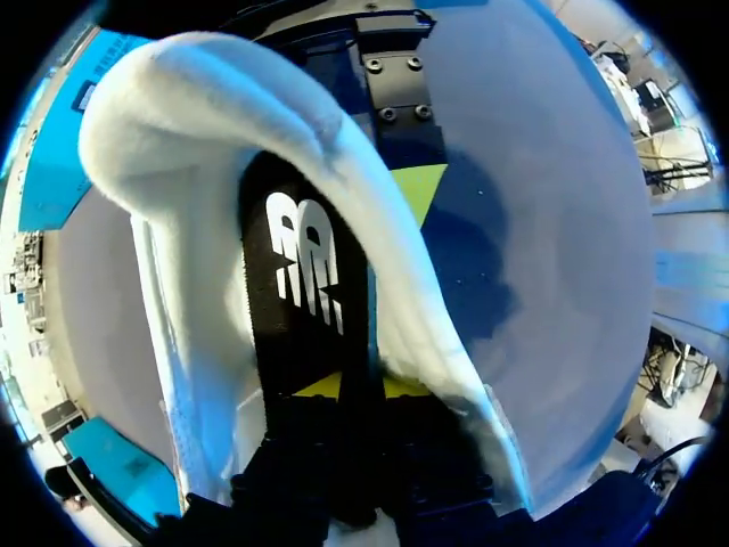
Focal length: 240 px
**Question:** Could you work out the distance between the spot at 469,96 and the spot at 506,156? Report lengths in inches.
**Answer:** 1.9 inches

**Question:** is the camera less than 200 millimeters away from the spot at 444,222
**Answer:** Yes

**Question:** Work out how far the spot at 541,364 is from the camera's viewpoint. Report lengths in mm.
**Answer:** 127 millimeters

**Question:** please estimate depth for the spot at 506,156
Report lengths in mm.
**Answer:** 117 millimeters

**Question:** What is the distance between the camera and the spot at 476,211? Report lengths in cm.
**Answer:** 12.2 centimeters

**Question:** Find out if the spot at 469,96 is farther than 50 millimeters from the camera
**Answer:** Yes

